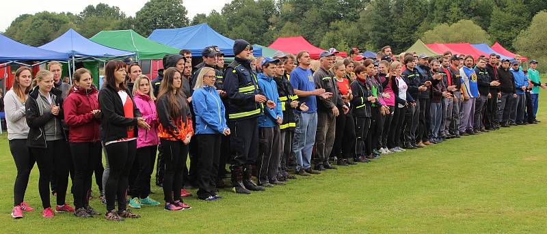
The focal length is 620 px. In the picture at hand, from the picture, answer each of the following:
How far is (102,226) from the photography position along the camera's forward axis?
21.6 feet

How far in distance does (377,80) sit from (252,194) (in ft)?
15.6

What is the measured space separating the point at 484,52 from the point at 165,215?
137 feet

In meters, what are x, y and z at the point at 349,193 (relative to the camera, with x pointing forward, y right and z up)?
(8.32, 1.02, -1.03)

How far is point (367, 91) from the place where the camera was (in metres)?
11.3

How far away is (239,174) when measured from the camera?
8.55m

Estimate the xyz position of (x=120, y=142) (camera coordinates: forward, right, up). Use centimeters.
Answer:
(656, -162, -27)

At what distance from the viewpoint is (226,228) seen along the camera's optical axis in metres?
6.39

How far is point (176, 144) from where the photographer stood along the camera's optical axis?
24.0ft

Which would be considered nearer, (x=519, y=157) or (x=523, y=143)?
(x=519, y=157)

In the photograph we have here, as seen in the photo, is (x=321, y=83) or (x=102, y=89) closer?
(x=102, y=89)

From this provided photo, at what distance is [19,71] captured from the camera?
23.2 ft

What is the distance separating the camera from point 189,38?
24234 mm

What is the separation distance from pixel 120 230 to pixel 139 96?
1.80 metres

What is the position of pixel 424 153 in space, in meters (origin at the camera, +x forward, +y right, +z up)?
(12.38, 3.03, -0.74)

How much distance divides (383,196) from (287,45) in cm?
2827

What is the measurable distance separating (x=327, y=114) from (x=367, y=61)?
6.21 feet

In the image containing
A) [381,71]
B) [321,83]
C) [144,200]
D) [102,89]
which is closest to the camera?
[102,89]

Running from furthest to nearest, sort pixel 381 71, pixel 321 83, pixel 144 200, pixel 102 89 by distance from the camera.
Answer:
pixel 381 71, pixel 321 83, pixel 144 200, pixel 102 89

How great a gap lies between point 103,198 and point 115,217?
3.88 feet

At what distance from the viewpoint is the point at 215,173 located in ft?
26.7

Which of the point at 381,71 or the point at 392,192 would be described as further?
the point at 381,71

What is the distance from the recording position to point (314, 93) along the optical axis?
31.3 feet
